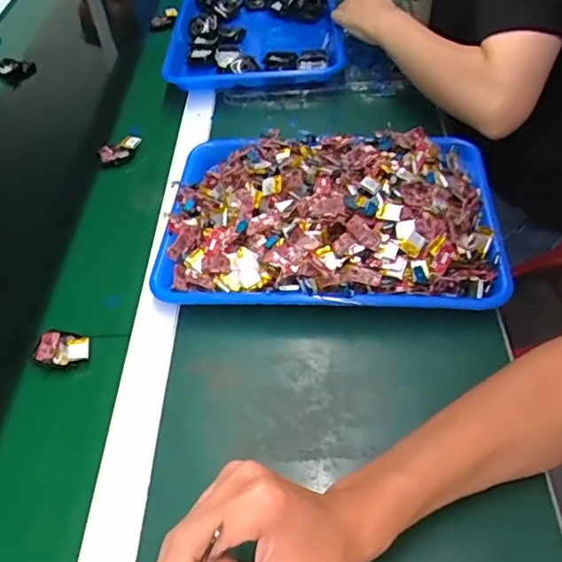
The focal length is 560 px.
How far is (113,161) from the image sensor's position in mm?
708

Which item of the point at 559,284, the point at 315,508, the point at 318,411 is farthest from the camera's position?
the point at 559,284

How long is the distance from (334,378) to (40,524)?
257 mm

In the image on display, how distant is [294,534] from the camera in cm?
31.0

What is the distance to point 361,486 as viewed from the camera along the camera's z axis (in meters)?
0.366

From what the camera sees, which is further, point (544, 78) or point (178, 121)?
point (178, 121)

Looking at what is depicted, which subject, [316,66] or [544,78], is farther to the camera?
[316,66]

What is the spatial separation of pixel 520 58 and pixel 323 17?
1.129 ft

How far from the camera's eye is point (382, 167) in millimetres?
571

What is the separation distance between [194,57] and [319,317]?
497mm

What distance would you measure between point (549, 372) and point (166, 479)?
292 mm

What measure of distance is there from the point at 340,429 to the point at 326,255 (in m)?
0.156

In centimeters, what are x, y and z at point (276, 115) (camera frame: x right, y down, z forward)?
(-0.7, -22.5, 76.8)

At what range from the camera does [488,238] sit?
52.3 centimetres

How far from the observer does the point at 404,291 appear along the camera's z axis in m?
0.499

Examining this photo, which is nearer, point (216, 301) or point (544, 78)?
point (216, 301)

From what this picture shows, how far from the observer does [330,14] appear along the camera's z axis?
0.821m

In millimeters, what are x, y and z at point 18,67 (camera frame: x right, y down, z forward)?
(-419, -340, 900)

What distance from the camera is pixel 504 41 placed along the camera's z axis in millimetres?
598

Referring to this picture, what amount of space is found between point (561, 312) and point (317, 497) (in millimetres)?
987

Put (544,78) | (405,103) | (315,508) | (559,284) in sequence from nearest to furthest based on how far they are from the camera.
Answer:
1. (315,508)
2. (544,78)
3. (405,103)
4. (559,284)

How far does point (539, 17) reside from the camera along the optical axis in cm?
55.7

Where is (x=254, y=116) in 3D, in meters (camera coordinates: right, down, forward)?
(-0.036, -0.226, 0.777)
